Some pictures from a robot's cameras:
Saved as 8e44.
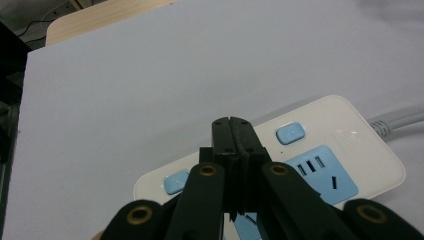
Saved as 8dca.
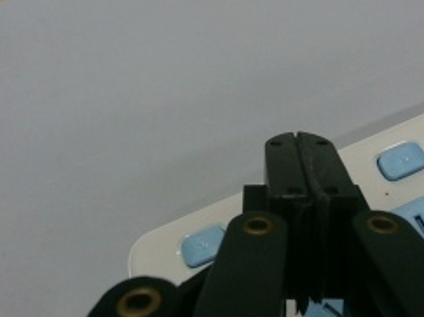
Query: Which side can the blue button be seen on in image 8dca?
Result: right
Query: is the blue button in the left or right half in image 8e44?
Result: right
